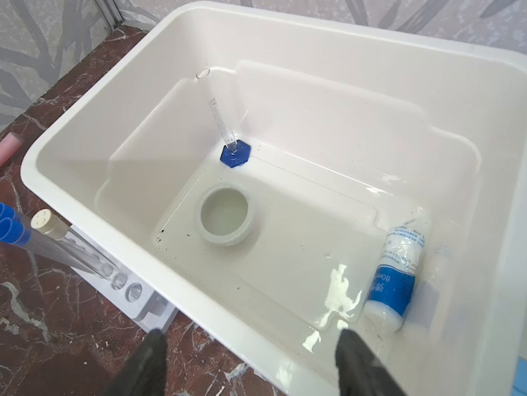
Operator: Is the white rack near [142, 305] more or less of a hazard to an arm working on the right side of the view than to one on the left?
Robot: Less
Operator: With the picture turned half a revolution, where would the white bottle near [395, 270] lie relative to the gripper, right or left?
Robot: Left
